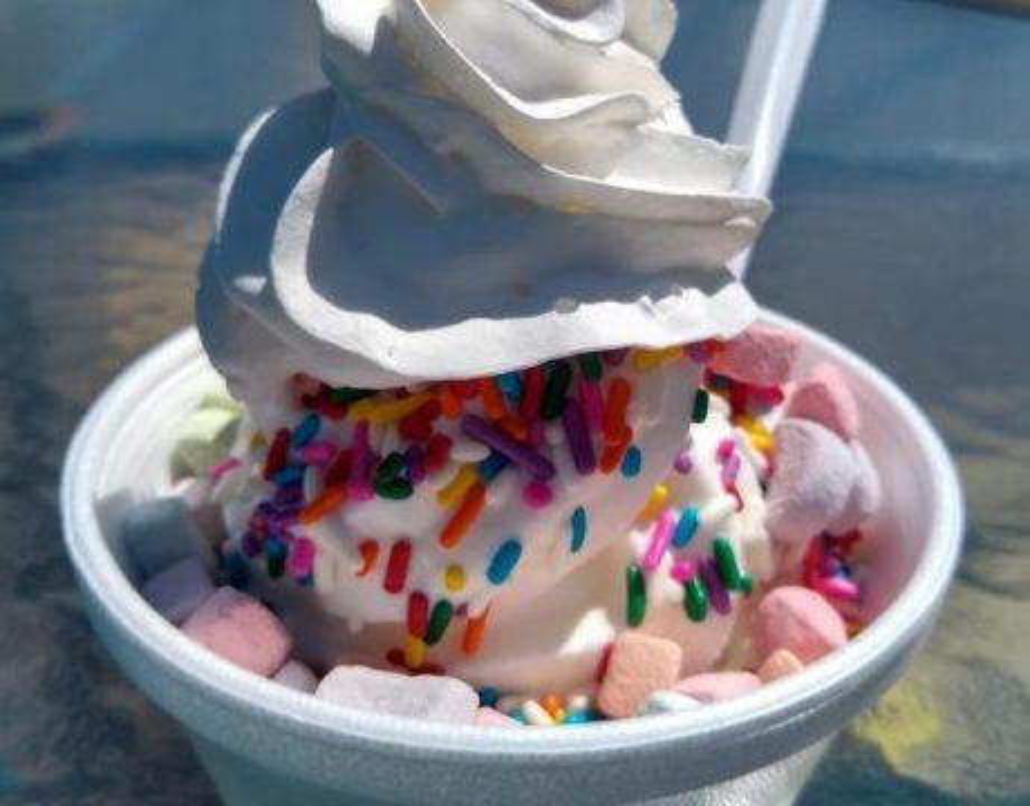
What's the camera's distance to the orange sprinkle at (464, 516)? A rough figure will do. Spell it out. Eight inches
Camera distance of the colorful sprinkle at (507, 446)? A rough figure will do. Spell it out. Eight inches
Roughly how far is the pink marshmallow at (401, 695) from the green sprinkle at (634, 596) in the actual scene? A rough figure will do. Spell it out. One inch
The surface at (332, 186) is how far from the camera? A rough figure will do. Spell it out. Eight inches
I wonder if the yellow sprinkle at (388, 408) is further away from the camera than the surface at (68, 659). No
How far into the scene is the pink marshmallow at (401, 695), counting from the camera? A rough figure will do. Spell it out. Eight inches
